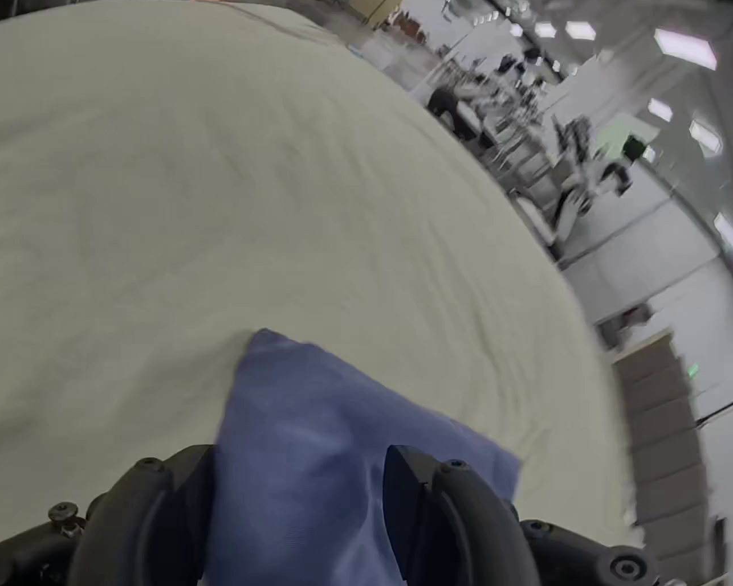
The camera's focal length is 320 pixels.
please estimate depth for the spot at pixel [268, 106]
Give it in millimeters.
326 millimeters

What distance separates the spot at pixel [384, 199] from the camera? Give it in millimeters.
377 millimeters

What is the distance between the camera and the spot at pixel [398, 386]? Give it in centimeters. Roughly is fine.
24 centimeters

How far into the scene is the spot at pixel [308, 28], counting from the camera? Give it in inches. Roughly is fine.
26 inches

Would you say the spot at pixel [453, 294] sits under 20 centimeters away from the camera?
No

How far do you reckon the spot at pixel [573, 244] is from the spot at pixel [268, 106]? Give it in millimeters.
4201 millimeters

